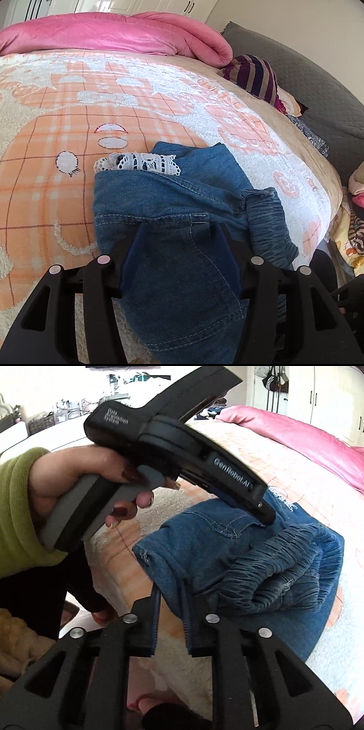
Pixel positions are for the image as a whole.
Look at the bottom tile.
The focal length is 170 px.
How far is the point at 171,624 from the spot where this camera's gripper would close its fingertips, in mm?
46

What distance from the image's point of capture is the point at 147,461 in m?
0.10

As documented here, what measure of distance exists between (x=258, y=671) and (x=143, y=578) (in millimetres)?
150

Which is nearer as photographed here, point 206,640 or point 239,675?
point 239,675

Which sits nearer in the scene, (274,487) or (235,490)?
(235,490)

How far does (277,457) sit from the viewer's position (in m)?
0.46

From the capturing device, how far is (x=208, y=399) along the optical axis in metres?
0.08

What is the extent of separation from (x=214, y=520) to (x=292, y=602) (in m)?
0.11

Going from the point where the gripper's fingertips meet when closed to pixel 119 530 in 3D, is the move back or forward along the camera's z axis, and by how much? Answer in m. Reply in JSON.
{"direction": "forward", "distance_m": 0.096}

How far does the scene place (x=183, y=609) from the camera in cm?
9.5

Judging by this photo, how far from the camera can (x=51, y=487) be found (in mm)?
87

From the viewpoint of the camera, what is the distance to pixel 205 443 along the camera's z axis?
82 millimetres

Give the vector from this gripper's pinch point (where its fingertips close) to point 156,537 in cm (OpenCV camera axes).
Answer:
(-1.1, -4.3, 1.2)

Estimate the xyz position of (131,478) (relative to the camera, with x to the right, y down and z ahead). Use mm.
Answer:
(-32, -45, 102)

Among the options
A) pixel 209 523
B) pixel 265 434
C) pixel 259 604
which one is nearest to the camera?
pixel 259 604

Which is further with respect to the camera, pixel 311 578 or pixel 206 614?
pixel 311 578

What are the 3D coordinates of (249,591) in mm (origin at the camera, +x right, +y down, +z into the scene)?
(49, 31, 114)

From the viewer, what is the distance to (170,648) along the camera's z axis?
0.14 m

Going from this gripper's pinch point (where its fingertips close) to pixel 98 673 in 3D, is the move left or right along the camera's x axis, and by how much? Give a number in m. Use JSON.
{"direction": "left", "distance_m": 0.017}

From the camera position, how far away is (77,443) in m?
0.94

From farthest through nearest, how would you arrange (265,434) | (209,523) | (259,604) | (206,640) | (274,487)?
(265,434) → (274,487) → (209,523) → (259,604) → (206,640)

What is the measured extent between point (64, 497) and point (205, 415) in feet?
6.50

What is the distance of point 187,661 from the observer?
130 millimetres

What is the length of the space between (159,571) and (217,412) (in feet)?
8.05

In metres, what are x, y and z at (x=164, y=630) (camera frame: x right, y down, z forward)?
(-0.016, 0.080, 0.152)

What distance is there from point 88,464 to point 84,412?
1.58 meters

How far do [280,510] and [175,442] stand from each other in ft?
0.53
